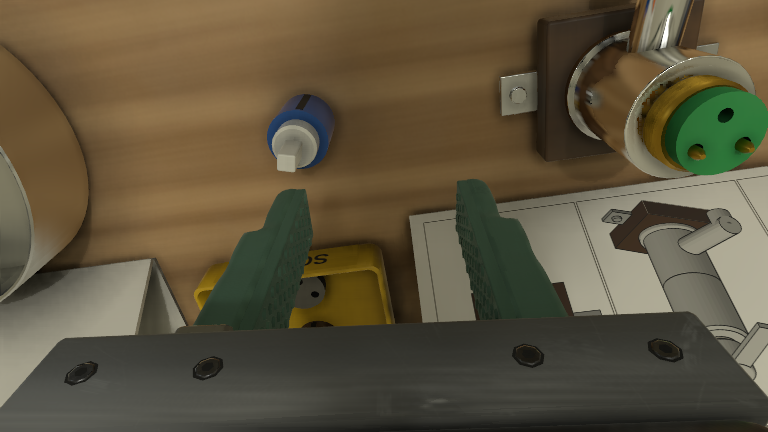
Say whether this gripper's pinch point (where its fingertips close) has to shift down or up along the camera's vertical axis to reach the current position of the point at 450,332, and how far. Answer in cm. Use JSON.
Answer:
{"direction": "down", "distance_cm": 2.2}

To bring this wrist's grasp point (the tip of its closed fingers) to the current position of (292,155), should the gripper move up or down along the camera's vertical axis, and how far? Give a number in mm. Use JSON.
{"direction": "up", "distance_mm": 26}

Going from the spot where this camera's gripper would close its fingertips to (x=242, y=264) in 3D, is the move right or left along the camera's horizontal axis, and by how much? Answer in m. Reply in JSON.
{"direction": "left", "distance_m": 0.037}

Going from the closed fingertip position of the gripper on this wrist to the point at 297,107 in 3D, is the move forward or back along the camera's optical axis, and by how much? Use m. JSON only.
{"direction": "forward", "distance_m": 0.079}

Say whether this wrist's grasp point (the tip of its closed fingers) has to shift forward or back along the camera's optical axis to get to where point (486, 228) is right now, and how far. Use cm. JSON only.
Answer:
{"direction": "back", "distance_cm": 3.8}

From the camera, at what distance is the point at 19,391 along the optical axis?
2.73 inches

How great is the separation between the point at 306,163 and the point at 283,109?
3.4 centimetres

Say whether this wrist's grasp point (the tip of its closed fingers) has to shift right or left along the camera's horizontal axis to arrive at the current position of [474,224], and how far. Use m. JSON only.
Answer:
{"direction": "right", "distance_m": 0.027}

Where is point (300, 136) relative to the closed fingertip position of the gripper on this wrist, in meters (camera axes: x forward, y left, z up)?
(0.070, 0.043, 0.039)

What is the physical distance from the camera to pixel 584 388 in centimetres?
6.3

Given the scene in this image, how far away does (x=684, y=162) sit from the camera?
180mm

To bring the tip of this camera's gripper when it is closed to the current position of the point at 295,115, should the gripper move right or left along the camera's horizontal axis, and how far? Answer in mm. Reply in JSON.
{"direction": "left", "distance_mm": 47}

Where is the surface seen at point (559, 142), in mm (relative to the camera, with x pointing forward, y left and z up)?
(265, -104, 44)

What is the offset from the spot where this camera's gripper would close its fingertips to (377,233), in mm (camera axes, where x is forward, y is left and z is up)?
(154, 4, -15)

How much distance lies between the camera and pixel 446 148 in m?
0.287

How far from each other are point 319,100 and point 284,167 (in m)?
0.068

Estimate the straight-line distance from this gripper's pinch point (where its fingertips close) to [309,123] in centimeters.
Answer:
10.0

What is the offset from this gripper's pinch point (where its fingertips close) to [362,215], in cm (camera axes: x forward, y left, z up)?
(14.7, 1.4, -0.2)

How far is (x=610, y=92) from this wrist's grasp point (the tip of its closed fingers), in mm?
127

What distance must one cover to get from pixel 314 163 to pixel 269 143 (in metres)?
0.027
